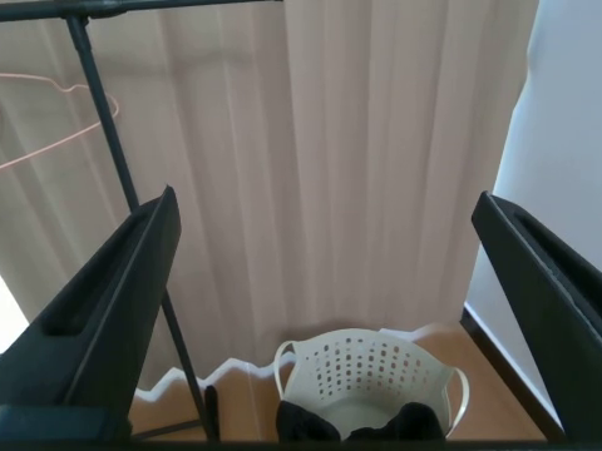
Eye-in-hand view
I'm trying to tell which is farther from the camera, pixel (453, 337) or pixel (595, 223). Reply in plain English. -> Pixel (453, 337) is farther.
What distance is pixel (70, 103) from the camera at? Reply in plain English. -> Roughly 33.4 in.
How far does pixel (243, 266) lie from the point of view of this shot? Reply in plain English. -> I'd estimate 47.0 in.
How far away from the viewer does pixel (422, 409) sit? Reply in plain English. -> Close to 36.2 in.
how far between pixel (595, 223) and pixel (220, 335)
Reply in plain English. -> My estimate is 44.5 in.
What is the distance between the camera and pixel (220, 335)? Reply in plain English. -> About 54.9 in.
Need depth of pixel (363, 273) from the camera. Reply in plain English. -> 53.0 in from the camera.
